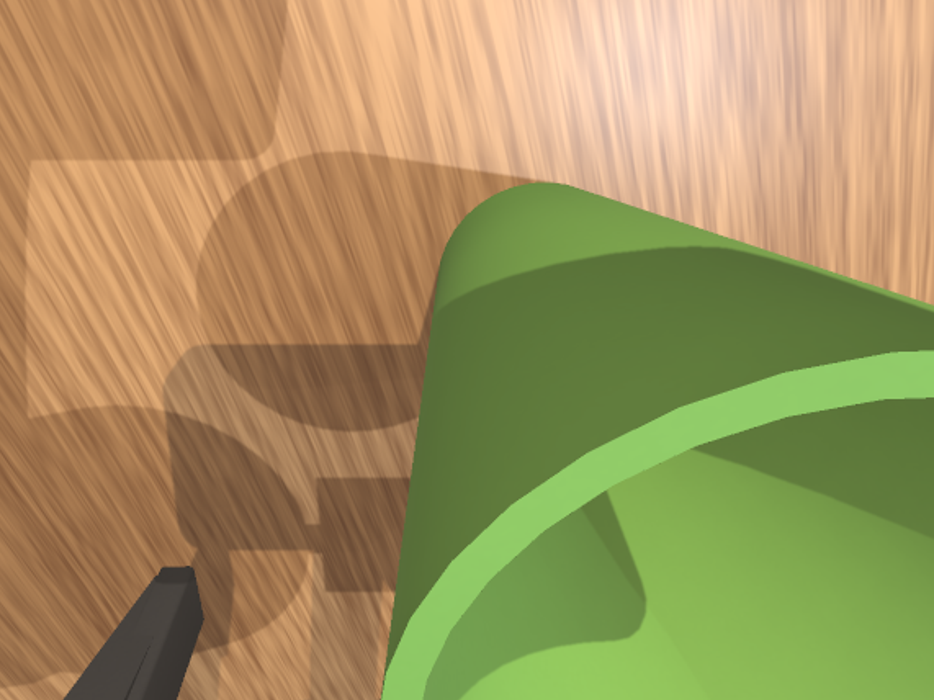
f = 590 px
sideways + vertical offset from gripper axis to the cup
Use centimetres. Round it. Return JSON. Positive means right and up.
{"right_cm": 6, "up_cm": 5}
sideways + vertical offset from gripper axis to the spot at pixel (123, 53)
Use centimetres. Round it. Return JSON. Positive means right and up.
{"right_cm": -5, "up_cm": 11}
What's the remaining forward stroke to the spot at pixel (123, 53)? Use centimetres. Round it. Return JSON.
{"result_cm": 4}
